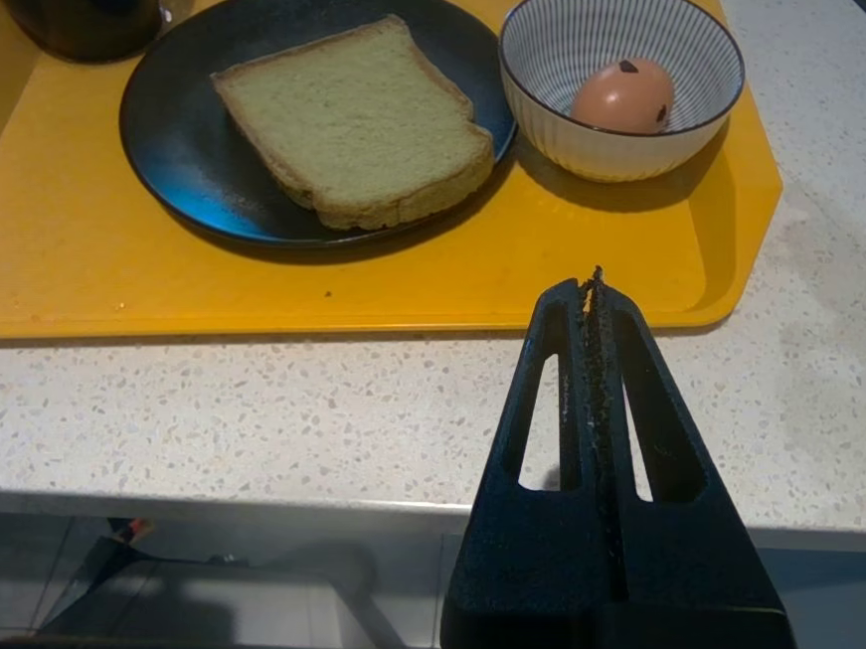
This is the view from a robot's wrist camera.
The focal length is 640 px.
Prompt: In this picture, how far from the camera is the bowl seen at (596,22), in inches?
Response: 13.6 in

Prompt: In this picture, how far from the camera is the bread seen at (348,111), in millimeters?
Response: 299 mm

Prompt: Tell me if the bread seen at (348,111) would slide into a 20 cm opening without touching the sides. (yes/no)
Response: yes

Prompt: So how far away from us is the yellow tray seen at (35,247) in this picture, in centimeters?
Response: 29.9 cm

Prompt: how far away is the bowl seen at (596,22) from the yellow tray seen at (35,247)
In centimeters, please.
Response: 30.3 cm

